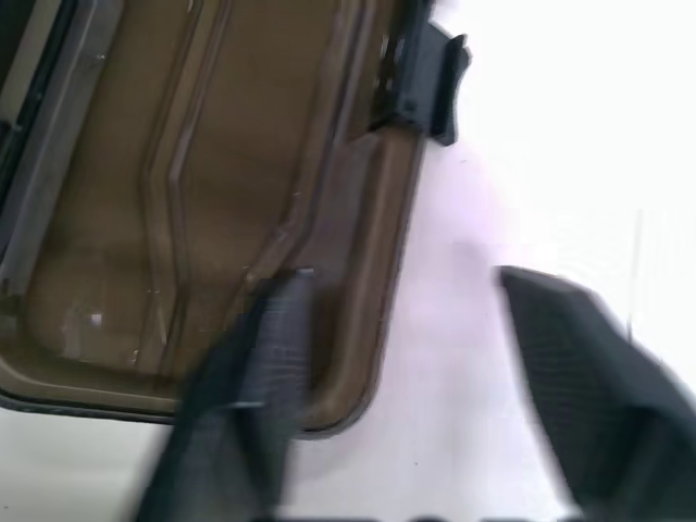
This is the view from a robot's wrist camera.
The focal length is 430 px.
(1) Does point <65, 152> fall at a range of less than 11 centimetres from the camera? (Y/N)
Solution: Y
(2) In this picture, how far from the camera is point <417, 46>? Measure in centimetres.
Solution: Roughly 11.6 centimetres.
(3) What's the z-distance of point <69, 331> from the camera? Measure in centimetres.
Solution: Around 8.4 centimetres.
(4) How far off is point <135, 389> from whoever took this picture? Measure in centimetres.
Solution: Roughly 8.6 centimetres from the viewpoint.
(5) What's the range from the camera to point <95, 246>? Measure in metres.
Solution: I'd estimate 0.089 metres.
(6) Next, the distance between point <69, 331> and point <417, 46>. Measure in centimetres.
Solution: Approximately 10.9 centimetres.
